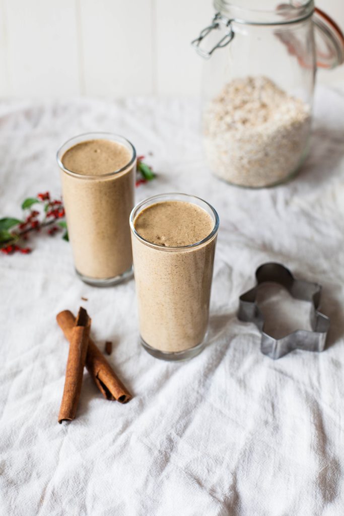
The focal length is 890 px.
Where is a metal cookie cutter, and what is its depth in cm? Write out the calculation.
Position in the image: (297, 294)
Edge pixels: (257, 269), (311, 350)
Apparent span = sqrt((311 - 257)^2 + (350 - 269)^2) = 97 px
Real span ≈ 7.7 cm
Distance from the camera = focal length * real span / apparent span = 890 * 7.7 / 97 = 70.6 cm
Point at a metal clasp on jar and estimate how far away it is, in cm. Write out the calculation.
Position in the image: (209, 29)
Edge pixels: (198, 53), (229, 19)
Apparent span = sqrt((229 - 198)^2 + (53 - 19)^2) = 46 px
Real span ≈ 4.1 cm
Distance from the camera = focal length * real span / apparent span = 890 * 4.1 / 46 = 79.3 cm
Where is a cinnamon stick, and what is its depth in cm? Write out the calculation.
Position in the image: (74, 366)
Edge pixels: (66, 420), (84, 308)
Apparent span = sqrt((84 - 66)^2 + (420 - 308)^2) = 113 px
Real span ≈ 8.4 cm
Distance from the camera = focal length * real span / apparent span = 890 * 8.4 / 113 = 66.2 cm
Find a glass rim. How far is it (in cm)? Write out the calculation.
Position in the image: (173, 248)
Edge pixels: (129, 217), (218, 224)
Apparent span = sqrt((218 - 129)^2 + (224 - 217)^2) = 89 px
Real span ≈ 6.3 cm
Distance from the camera = focal length * real span / apparent span = 890 * 6.3 / 89 = 63.0 cm
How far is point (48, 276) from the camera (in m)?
0.757
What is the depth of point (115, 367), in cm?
68.1
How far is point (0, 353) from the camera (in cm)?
68.5
